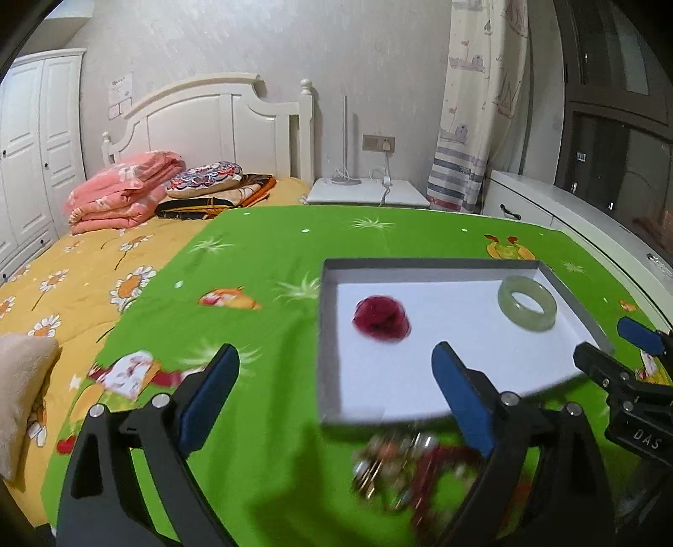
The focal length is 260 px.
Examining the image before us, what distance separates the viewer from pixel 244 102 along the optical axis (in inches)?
42.32

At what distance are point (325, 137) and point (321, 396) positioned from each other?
4.434 ft

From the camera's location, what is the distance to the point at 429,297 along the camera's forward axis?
0.25 meters

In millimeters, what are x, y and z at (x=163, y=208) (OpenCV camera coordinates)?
(-767, -307, 945)

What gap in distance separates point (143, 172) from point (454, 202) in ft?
4.76

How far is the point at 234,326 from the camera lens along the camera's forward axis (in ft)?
0.72

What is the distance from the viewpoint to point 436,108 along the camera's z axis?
1093mm

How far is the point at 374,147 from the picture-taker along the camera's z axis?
1247mm

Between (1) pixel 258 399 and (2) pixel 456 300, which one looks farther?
(2) pixel 456 300

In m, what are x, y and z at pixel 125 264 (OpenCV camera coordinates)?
(-0.675, -0.042, 0.634)

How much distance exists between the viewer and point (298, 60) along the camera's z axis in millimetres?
981

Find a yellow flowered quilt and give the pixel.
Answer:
(63,290)

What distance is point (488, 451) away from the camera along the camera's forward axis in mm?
54

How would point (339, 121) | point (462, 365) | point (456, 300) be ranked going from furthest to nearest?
1. point (339, 121)
2. point (456, 300)
3. point (462, 365)

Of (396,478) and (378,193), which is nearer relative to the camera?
(396,478)

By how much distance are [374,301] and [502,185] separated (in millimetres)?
830

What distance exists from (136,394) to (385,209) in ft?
1.53

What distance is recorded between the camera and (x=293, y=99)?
1.11 meters
